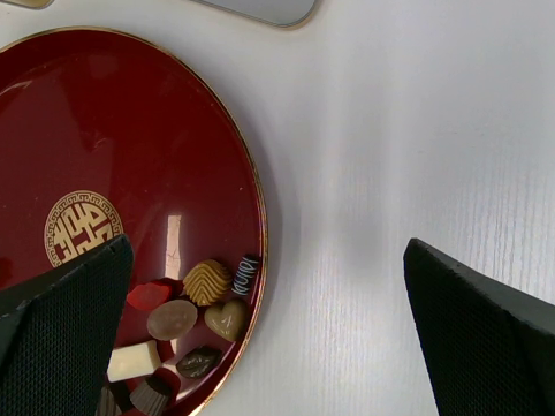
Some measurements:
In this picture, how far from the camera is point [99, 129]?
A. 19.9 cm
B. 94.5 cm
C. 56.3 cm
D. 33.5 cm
D
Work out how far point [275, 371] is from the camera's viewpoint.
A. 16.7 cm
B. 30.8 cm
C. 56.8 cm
B
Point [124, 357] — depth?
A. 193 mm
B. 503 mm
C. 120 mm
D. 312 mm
D
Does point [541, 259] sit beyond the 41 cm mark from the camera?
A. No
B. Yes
A
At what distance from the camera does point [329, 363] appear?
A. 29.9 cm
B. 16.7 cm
A
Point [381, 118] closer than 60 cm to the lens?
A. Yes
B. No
A
